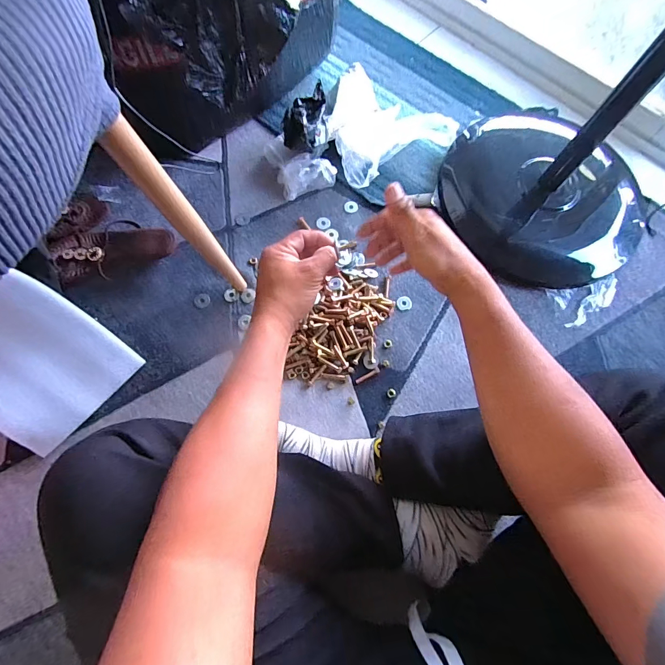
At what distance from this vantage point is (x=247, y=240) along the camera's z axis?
66.8cm

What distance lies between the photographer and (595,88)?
732 millimetres

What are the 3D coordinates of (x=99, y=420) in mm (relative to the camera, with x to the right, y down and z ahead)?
(-347, 131, 567)

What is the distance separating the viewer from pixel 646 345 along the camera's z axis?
635mm

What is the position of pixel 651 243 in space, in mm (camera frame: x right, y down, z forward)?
(562, -158, 686)

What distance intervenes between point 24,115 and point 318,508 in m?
0.41

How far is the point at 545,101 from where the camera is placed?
2.496 ft

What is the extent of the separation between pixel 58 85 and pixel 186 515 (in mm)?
309

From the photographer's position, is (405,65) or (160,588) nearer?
(160,588)

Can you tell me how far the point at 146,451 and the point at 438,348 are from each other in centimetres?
44.7

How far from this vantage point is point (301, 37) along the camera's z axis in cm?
65.7

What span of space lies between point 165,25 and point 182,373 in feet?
1.54

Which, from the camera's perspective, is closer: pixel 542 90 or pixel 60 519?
pixel 60 519

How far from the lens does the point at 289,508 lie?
39.8 cm

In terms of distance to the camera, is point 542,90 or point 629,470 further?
point 542,90

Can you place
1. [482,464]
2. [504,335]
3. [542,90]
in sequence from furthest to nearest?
1. [542,90]
2. [482,464]
3. [504,335]

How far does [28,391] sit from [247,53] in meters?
0.56

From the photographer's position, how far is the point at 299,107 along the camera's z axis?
0.65 meters

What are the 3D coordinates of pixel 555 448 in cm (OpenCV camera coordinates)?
(19.1, 9.9, 33.5)

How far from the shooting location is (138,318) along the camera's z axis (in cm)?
62.0

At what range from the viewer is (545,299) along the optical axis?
0.65 m

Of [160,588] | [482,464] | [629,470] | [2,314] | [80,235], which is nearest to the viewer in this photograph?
[160,588]

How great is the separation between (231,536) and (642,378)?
0.41 m
